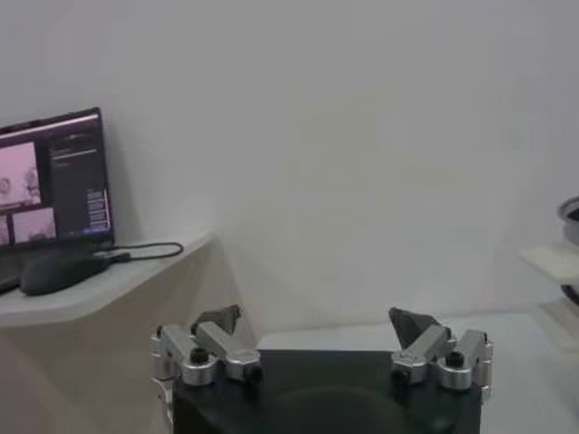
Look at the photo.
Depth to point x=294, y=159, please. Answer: approximately 68.4 cm
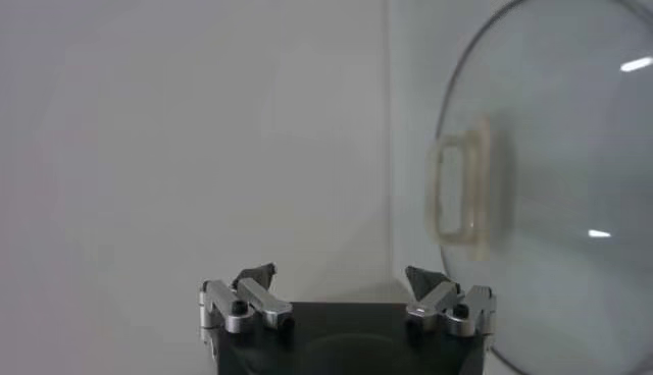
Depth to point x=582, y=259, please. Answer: approximately 22.6 cm
